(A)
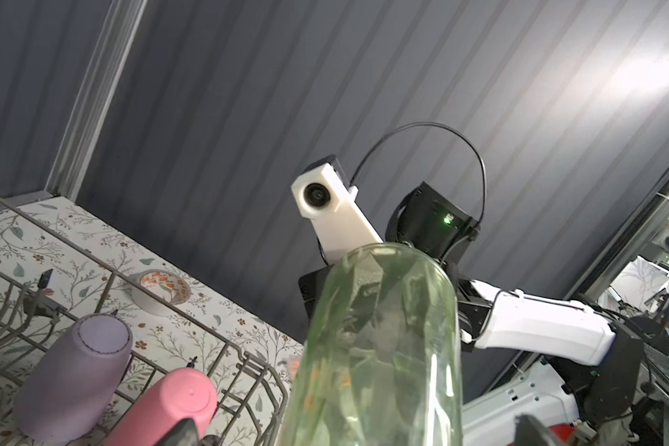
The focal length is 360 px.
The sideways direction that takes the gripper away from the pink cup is right.
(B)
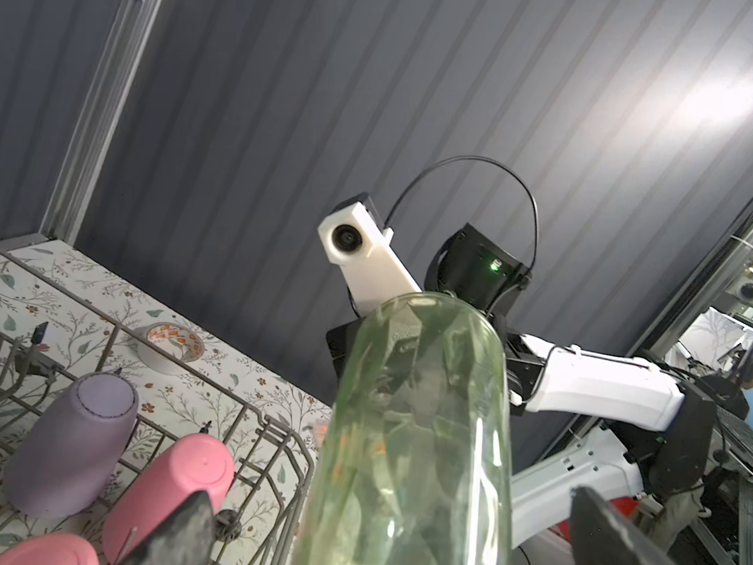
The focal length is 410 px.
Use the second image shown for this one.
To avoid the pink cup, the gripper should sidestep right.
